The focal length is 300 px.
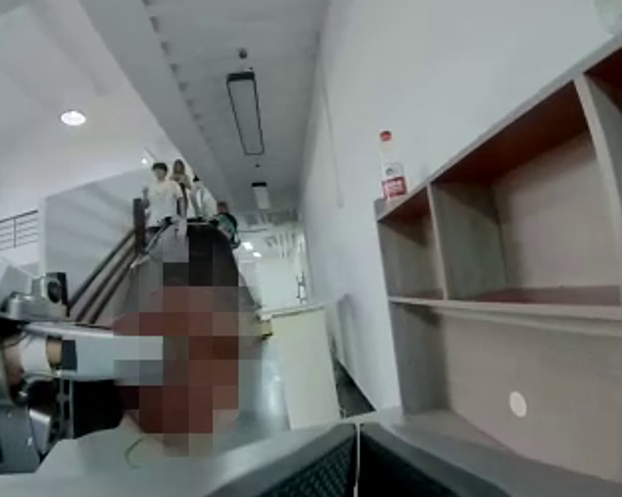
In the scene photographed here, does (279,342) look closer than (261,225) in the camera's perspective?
Yes

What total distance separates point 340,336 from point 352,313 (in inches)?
24.40

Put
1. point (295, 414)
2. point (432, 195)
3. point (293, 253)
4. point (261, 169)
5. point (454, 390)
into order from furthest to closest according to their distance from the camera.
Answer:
point (293, 253) > point (261, 169) > point (295, 414) > point (454, 390) > point (432, 195)

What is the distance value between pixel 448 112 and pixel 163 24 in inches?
76.29

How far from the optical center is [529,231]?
0.412 m

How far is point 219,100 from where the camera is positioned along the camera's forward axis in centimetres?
244.0

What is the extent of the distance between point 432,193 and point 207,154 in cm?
326.9

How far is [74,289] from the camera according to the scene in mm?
3059

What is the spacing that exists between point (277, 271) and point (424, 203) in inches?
161.21

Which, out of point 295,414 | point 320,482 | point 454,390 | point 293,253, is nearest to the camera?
point 320,482

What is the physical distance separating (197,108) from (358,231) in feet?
6.459

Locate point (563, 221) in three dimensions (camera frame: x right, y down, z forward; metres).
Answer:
(0.356, -0.047, 0.342)

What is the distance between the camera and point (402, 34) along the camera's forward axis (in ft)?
2.424

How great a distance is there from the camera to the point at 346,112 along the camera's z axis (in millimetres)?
1418

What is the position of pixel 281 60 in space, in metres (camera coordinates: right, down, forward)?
(-0.245, -1.384, 2.073)

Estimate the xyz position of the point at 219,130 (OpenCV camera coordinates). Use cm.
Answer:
(-90.5, -115.9, 287.4)

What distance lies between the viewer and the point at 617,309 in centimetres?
17.0

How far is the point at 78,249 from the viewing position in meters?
3.240

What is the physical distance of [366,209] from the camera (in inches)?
50.82

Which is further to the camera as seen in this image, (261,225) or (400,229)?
(261,225)

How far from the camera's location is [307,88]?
2.403 m

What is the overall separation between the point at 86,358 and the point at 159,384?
52 mm

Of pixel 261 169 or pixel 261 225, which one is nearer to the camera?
pixel 261 169
